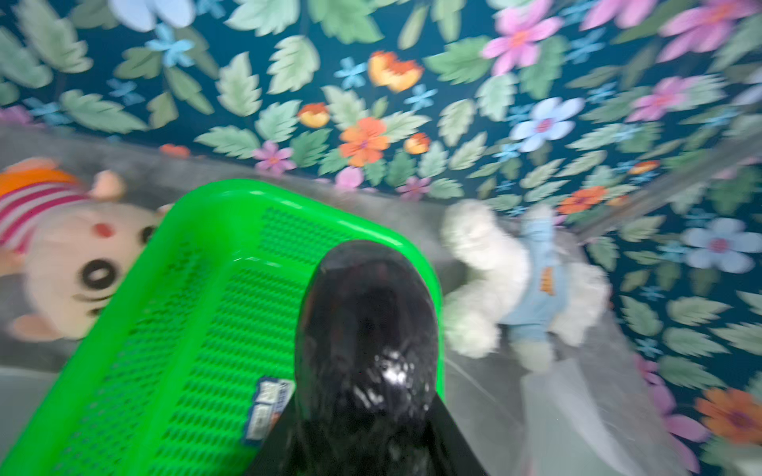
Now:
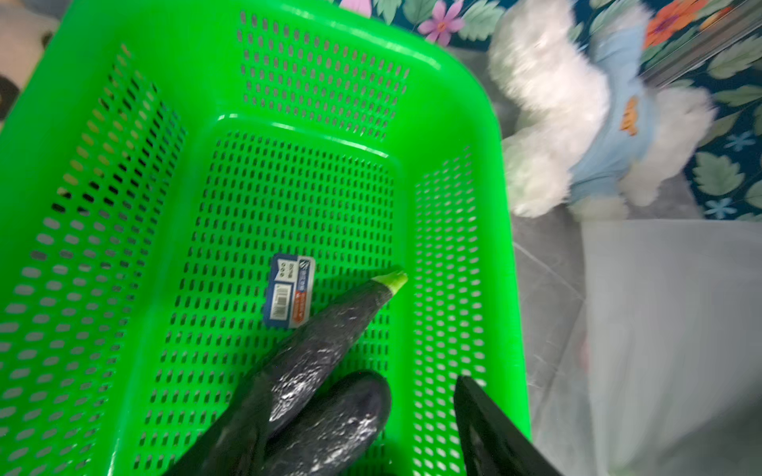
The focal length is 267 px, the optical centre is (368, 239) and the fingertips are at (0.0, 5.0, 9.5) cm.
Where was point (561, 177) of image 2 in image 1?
[490, 332]
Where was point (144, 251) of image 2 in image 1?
[161, 371]
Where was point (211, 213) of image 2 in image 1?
[216, 337]
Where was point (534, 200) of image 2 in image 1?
[472, 347]
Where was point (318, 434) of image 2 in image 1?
out of view
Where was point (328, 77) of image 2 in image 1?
[317, 242]
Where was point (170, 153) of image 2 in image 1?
[196, 291]
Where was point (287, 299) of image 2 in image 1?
[264, 419]
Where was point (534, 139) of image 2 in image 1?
[471, 299]
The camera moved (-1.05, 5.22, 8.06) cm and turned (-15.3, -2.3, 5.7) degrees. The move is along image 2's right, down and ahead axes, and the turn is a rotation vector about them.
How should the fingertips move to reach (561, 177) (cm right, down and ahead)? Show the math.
Same point in image 1: (490, 332)
Lens distortion: small, but non-square pixels can throw off triangulation
Estimated depth ≈ 23.6 cm
Right of the camera ≈ 17.2 cm
Down from the camera ≈ -5.2 cm
Offset = (right, down, depth) - fingertips = (17.2, -5.2, 23.6) - (0.0, 5.0, 9.5) = (17.2, -10.2, 14.1) cm
Is that point where the fingertips would close? no
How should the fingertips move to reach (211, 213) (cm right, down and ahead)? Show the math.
Same point in image 1: (216, 337)
Lens distortion: small, but non-square pixels can throw off triangulation
Estimated depth ≈ 21.4 cm
Right of the camera ≈ -12.5 cm
Down from the camera ≈ -1.9 cm
Offset = (right, down, depth) - fingertips = (-12.5, -1.9, 21.4) - (0.0, 5.0, 9.5) = (-12.5, -6.9, 11.9) cm
Is that point where the fingertips would close? no
